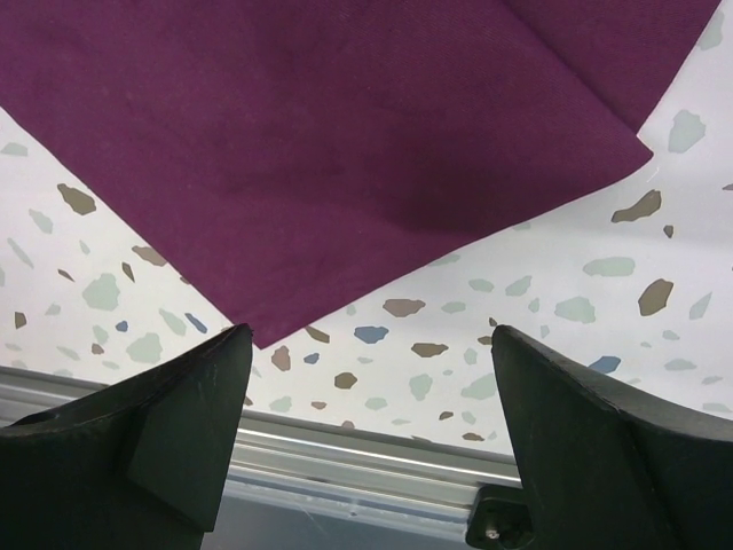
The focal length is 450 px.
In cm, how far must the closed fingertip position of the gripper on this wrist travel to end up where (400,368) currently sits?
10.9

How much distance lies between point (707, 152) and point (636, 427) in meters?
0.144

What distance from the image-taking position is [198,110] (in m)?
0.185

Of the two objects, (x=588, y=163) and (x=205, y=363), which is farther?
(x=588, y=163)

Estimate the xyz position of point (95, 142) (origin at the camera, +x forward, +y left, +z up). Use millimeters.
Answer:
(202, 127, 63)

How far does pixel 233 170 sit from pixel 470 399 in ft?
0.577

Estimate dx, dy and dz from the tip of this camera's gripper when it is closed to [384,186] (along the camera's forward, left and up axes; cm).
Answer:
(4.2, -0.5, 5.8)

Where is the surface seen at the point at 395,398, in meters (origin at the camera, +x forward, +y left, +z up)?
(0.268, -0.012, -0.069)

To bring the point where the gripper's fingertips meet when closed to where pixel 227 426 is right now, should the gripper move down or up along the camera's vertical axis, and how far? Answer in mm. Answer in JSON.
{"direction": "down", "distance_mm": 22}

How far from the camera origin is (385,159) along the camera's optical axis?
18.4 cm

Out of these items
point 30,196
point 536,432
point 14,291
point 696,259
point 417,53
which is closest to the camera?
point 536,432

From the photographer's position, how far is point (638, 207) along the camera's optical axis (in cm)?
17.9

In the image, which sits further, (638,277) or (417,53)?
(638,277)

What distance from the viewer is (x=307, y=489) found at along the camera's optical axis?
339 mm

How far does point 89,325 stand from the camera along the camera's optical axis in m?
0.277

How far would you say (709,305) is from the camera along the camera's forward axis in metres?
0.199

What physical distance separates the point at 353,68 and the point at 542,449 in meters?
0.142

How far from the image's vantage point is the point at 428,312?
0.746 ft

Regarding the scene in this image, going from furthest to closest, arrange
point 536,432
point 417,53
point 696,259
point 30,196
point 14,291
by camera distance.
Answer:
point 14,291 > point 30,196 > point 696,259 > point 417,53 > point 536,432

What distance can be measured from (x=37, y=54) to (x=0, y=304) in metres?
0.174

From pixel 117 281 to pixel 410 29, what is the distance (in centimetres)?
20.4

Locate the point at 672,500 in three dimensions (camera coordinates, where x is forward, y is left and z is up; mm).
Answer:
(60, -40, -30)

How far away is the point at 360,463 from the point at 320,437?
3.5 cm

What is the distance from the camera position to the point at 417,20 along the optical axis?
0.505ft

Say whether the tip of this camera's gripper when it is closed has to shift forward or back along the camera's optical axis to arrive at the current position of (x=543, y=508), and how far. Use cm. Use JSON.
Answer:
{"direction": "back", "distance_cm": 4.4}

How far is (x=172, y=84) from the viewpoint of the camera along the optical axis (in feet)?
0.594

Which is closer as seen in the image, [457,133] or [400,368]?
[457,133]
